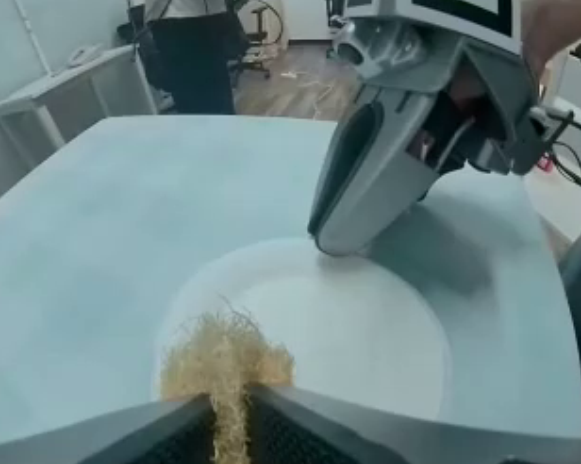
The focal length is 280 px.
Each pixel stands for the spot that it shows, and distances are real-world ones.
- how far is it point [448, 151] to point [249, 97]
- roughly 236.4 centimetres
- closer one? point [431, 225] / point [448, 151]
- point [448, 151]
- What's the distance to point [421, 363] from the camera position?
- roughly 14.0 centimetres
